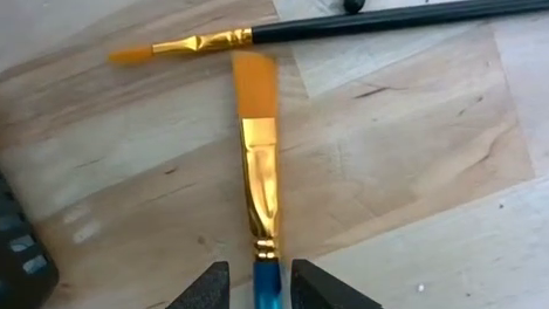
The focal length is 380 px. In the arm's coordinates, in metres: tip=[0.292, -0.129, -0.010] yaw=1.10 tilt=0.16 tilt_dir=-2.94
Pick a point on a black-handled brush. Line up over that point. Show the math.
Black-handled brush: at (337, 22)
Going straight down, the gripper lands at: (259, 275)
Offset right in the picture ~ 0.019 m
Offset up in the picture ~ 0.067 m
Picture right, in the arm's axes = (cos(yaw), sin(yaw)) = (cos(1.10), sin(1.10)) = (0.454, 0.891)
Picture up, in the arm's axes = (-sin(yaw), cos(yaw)) = (-0.891, 0.454)
Move = offset right * picture right + offset up * picture up = 0.019 * (0.454, 0.891) + 0.067 * (-0.891, 0.454) = (-0.051, 0.047) m
Goal = tip + move = (0.292, -0.129) + (-0.051, 0.047) = (0.241, -0.082) m
Length of the move = sqrt((-0.051)**2 + 0.047**2) = 0.069 m
Lined up before the move (within 0.02 m)? 0.069 >= 0.02, so no
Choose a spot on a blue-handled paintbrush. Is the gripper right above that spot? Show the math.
Blue-handled paintbrush: at (256, 182)
Going straight down, the gripper lands at: (259, 275)
Offset right in the picture ~ -0.001 m
Offset up in the picture ~ 0.028 m
Picture right, in the arm's axes = (cos(yaw), sin(yaw)) = (cos(1.10), sin(1.10)) = (0.454, 0.891)
Picture up, in the arm's axes = (-sin(yaw), cos(yaw)) = (-0.891, 0.454)
Move = offset right * picture right + offset up * picture up = -0.001 * (0.454, 0.891) + 0.028 * (-0.891, 0.454) = (-0.025, 0.012) m
Goal = tip + move = (0.292, -0.129) + (-0.025, 0.012) = (0.267, -0.117) m
Length of the move = sqrt((-0.025)**2 + 0.012**2) = 0.028 m
Lined up (within 0.02 m)? 0.028 >= 0.02, so no
